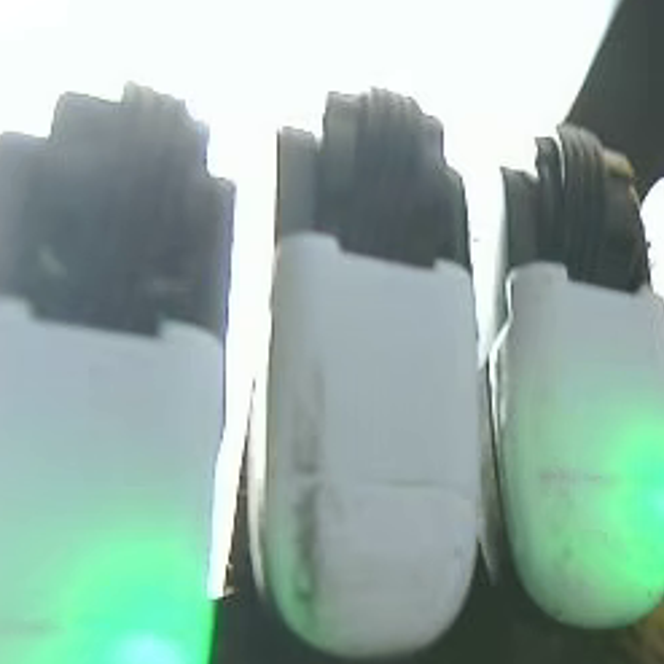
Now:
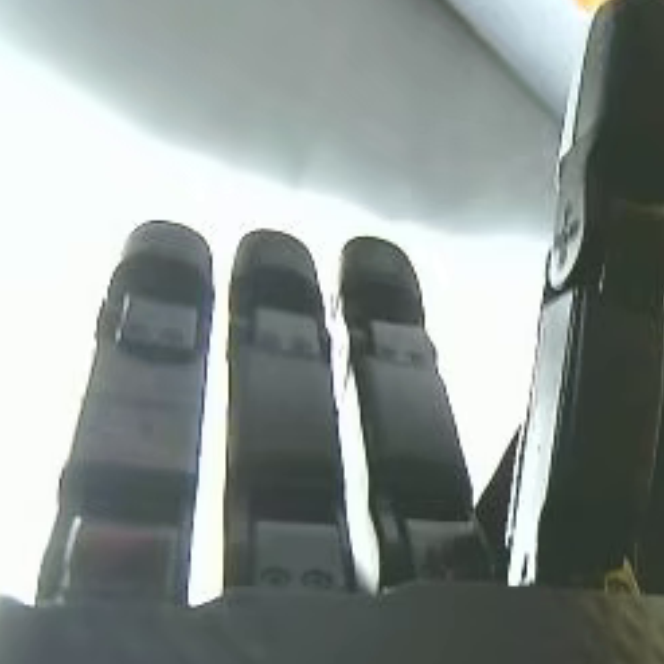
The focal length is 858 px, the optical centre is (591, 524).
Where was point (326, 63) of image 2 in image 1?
out of view
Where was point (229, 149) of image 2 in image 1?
out of view
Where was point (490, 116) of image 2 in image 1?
out of view
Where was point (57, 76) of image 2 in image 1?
out of view
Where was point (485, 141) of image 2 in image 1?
out of view
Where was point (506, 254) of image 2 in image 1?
out of view
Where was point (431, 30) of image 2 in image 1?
out of view
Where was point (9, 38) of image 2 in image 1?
out of view
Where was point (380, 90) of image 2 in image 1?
out of view
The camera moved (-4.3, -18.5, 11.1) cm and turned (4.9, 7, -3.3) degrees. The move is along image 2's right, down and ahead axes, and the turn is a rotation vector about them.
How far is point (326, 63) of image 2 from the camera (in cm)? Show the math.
Same point in image 1: out of view, so can't triangulate
Estimated depth ~ 31.5 cm
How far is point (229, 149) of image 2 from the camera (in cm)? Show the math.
Same point in image 1: out of view, so can't triangulate
Estimated depth ~ 30.7 cm
